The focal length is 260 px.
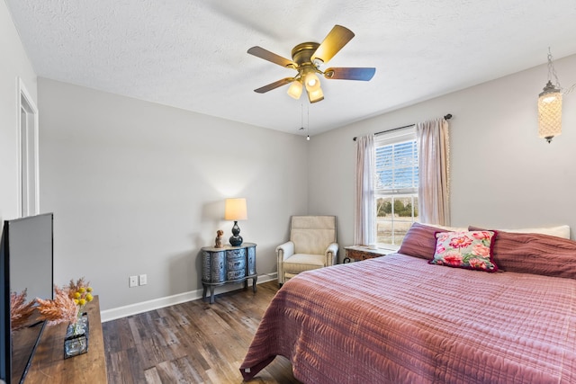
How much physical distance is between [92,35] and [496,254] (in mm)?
3627

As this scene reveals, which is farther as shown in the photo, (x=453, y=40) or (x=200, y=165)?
(x=200, y=165)

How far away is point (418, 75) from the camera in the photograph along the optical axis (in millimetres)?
2527

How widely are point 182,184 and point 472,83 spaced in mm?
3534

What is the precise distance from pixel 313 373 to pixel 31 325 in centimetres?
151

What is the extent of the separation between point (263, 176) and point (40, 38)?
2.83 metres

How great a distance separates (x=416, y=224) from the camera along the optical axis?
2.89 meters

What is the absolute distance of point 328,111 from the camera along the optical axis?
348 centimetres

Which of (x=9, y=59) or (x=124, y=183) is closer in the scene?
(x=9, y=59)

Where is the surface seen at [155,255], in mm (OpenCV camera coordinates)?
(-1616, 778, 3131)

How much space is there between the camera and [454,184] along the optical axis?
9.53 feet

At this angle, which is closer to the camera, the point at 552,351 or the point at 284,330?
the point at 552,351

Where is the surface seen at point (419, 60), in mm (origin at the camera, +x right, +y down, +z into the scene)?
(1155, -1151, 2252)

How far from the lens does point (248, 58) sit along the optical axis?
2.20m

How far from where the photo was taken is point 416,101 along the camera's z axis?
3.17m

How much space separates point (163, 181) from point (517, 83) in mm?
3942

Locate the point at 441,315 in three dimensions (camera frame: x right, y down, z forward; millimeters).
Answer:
(774, 622, 1298)

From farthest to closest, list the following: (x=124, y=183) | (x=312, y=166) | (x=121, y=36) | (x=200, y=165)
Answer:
1. (x=312, y=166)
2. (x=200, y=165)
3. (x=124, y=183)
4. (x=121, y=36)

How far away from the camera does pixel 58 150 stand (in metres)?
2.59

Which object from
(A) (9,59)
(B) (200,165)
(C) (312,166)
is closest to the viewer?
(A) (9,59)

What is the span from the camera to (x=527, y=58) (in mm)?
2244

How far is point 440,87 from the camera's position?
2809 mm

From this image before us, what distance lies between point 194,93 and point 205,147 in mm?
818
